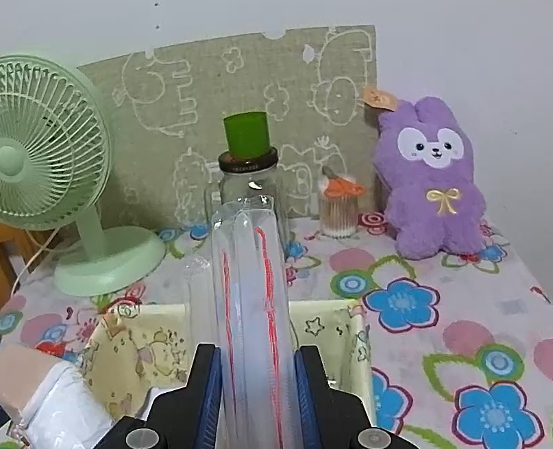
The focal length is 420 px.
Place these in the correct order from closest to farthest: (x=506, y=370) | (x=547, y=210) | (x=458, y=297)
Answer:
(x=506, y=370), (x=458, y=297), (x=547, y=210)

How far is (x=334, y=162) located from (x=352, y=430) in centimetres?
56.2

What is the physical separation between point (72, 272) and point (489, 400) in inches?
20.75

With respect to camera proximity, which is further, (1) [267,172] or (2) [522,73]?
(2) [522,73]

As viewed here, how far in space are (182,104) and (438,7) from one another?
15.65 inches

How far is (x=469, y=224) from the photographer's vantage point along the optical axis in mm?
492

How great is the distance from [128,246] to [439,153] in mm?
442

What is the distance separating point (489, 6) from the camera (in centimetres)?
50.2

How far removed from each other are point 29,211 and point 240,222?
1.271 feet

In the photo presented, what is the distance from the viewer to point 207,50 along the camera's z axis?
55.5cm

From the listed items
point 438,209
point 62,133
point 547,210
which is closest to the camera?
point 62,133

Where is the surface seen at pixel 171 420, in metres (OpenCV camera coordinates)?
(-0.023, 0.043, 0.083)

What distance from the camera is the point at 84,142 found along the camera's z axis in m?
0.41

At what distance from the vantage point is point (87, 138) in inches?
16.11

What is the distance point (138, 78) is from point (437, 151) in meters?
0.43

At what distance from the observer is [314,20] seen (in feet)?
1.75

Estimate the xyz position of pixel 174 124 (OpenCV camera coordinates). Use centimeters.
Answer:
(-15.0, -15.0, 60.4)

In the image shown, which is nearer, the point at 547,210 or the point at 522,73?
the point at 522,73

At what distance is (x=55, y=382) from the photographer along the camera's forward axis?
0.12m

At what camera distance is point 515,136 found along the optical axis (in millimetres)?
585

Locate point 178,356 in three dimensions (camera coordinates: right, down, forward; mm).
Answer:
(-78, 105, 319)

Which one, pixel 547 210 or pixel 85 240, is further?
pixel 547 210

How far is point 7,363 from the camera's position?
4.75 inches
